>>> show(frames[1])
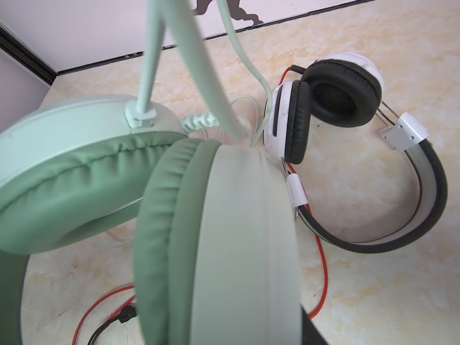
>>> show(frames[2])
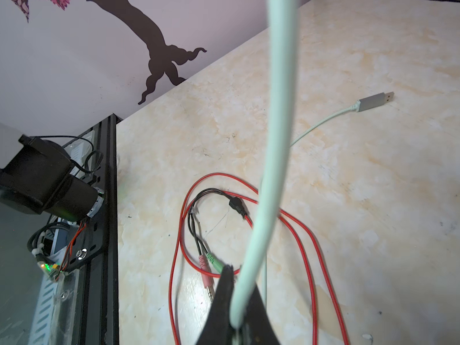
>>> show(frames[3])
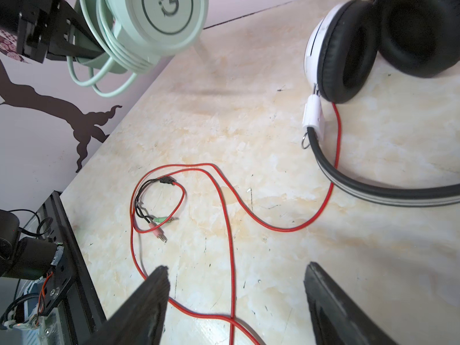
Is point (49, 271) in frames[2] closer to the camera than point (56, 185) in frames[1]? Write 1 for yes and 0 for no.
0

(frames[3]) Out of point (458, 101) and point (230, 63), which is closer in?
point (458, 101)

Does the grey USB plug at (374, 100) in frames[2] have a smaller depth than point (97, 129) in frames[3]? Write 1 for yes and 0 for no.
1

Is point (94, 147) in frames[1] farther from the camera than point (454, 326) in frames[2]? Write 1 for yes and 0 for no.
0

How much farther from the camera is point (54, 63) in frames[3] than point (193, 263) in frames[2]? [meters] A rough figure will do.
0.31m

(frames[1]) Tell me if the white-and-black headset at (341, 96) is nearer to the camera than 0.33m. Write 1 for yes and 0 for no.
1

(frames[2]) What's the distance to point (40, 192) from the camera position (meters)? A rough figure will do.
roughly 0.27m

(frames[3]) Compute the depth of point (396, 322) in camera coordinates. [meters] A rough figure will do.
roughly 0.14m

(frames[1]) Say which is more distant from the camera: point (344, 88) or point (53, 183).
point (344, 88)

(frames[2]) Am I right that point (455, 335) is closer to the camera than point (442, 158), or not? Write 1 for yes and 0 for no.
1

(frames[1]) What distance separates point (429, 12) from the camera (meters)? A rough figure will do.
roughly 0.32m

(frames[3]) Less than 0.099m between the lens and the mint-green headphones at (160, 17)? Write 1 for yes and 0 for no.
0

